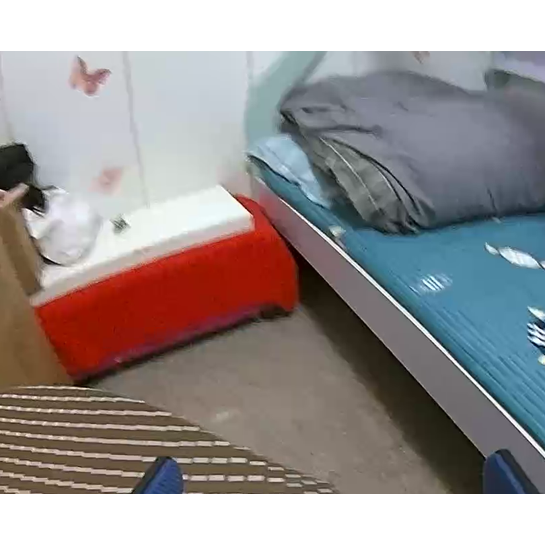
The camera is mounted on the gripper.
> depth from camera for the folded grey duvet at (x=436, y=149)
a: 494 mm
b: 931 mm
b
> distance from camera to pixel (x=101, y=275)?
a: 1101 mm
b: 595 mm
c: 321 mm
a
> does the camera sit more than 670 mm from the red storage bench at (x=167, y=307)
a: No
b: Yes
b
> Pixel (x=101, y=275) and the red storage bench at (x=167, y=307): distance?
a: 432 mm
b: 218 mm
b
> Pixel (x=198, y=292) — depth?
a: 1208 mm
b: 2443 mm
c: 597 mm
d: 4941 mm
a
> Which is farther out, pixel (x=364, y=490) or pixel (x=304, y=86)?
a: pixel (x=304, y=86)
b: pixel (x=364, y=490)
a
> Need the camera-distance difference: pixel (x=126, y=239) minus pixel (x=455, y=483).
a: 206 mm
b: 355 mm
b
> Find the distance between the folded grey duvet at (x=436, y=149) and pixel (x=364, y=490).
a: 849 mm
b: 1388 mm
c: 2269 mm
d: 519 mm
a
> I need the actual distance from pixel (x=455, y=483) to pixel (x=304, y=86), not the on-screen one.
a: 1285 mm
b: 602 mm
a
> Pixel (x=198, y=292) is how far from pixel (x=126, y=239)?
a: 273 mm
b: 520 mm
a
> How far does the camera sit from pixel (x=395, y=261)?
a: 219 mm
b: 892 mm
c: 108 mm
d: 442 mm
b
